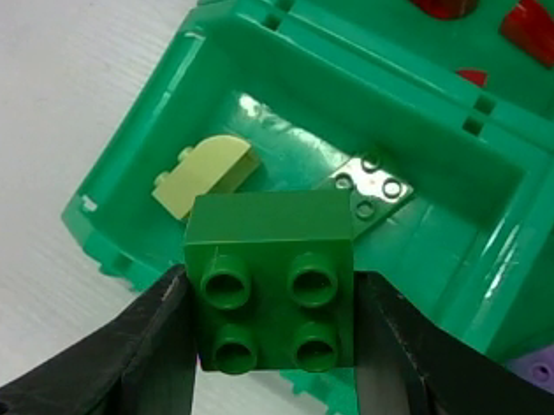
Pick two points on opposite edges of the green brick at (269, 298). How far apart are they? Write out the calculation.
True size: about 3.8 cm
Endpoints: (267, 193), (271, 367)
Apparent size = sqrt((271 - 267)^2 + (367 - 193)^2) = 174 px
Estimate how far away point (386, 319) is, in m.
0.110
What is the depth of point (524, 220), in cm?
24.4
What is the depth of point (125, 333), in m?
0.104
